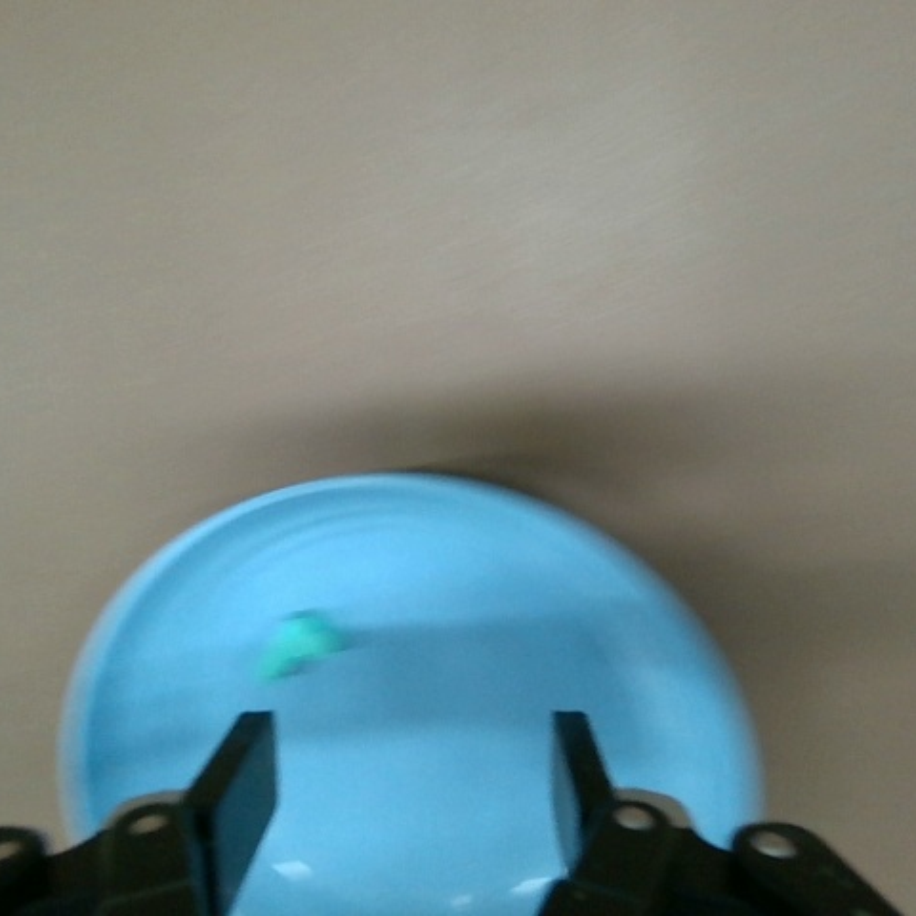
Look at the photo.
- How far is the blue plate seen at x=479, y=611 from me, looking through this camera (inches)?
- 8.5 in
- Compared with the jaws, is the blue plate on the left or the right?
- right
